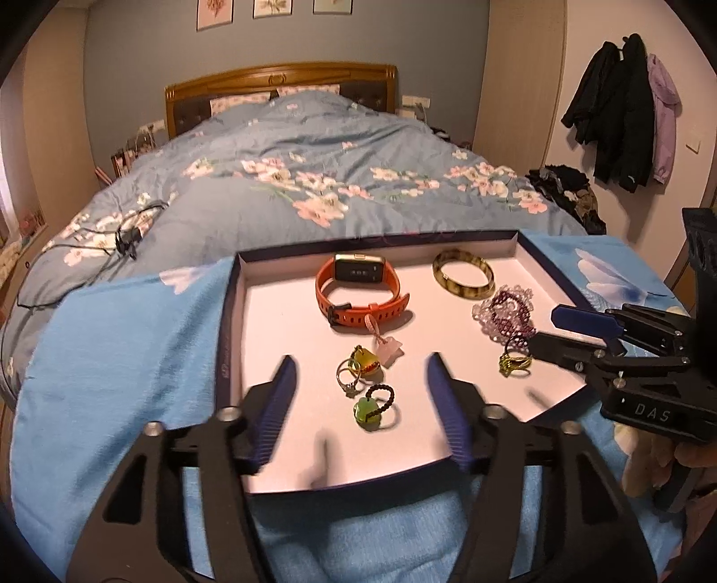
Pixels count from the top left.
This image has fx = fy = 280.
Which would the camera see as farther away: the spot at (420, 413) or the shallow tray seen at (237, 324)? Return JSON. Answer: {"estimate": "shallow tray seen at (237, 324)"}
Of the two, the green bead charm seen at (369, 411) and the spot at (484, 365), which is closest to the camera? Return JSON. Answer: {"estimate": "green bead charm seen at (369, 411)"}
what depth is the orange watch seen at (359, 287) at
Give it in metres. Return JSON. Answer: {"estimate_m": 0.233}
